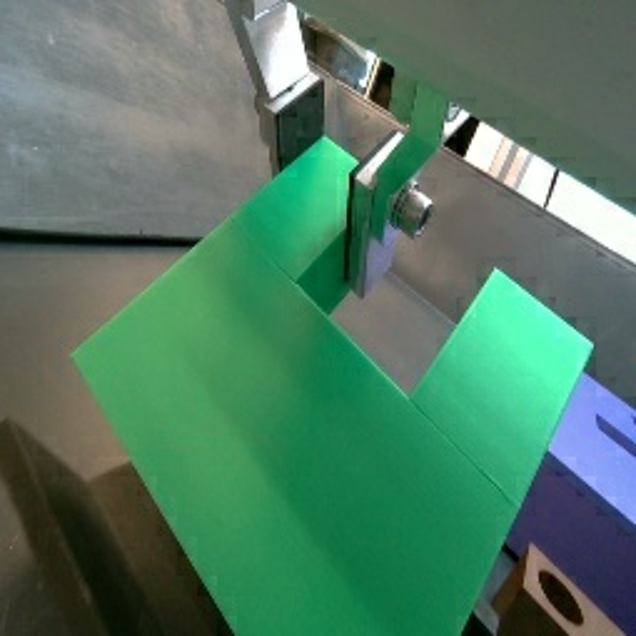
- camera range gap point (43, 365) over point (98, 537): 5.9 cm
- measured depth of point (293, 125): 13.2 cm
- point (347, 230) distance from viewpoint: 12.5 cm
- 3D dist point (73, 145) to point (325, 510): 26.1 cm
